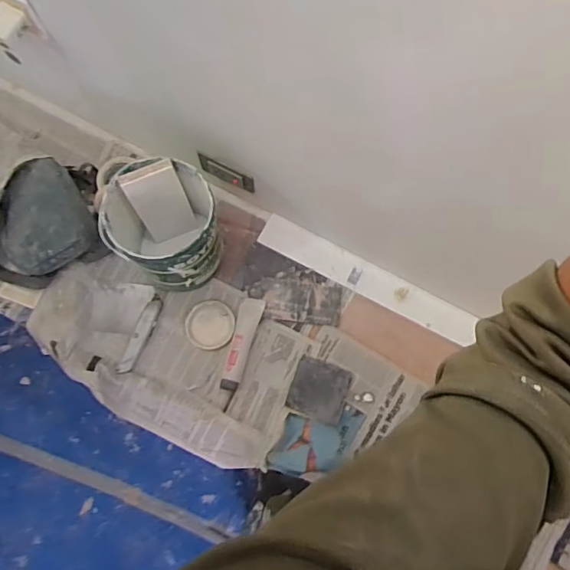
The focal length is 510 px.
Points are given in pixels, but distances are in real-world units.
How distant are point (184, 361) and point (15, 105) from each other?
2.022 feet

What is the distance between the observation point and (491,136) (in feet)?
2.643

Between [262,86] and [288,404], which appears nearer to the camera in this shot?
[262,86]

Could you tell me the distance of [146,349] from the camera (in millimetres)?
939

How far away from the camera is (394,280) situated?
100.4cm

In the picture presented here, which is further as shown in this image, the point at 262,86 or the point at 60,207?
the point at 60,207

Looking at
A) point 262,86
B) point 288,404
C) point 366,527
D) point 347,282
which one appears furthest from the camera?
point 347,282

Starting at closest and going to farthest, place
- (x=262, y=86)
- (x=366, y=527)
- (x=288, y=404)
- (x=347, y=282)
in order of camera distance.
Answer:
(x=366, y=527) < (x=262, y=86) < (x=288, y=404) < (x=347, y=282)

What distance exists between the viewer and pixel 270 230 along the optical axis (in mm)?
1008

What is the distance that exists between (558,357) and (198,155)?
2.693 ft

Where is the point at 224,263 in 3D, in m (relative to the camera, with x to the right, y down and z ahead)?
(-0.118, -0.041, 0.992)

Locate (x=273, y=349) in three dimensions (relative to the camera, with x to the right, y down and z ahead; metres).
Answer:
(-0.022, 0.121, 0.947)

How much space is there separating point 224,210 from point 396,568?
88.5 centimetres

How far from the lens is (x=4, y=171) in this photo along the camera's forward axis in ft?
3.072

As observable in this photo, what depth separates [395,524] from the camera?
0.197 metres

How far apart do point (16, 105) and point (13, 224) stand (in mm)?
255

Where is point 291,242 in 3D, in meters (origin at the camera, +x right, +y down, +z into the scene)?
(0.013, -0.084, 1.000)

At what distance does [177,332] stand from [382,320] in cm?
39.0

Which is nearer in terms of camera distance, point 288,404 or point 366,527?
point 366,527

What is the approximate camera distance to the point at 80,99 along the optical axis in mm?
1050

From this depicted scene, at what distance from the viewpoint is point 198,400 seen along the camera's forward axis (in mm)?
911

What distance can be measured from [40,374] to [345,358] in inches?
46.24

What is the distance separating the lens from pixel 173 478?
169.2 centimetres
